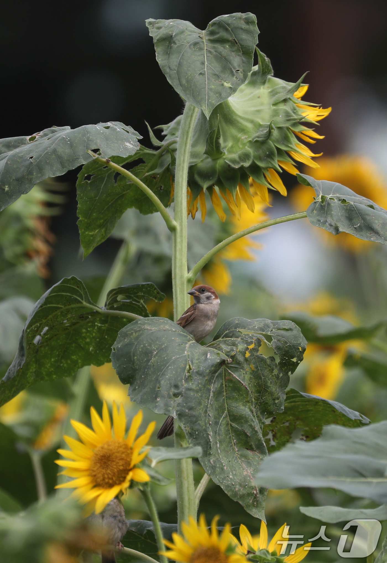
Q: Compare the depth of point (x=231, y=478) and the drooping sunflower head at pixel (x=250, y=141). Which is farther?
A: The drooping sunflower head at pixel (x=250, y=141).
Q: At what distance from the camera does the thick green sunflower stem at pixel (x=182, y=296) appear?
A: About 26.6 in.
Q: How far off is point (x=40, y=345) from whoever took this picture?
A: About 27.5 in.
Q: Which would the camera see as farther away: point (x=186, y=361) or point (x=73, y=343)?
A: Point (x=73, y=343).
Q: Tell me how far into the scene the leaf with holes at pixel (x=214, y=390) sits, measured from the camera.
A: About 23.5 in.
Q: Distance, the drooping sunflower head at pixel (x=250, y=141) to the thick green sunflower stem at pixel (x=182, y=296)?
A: About 5.5 in.
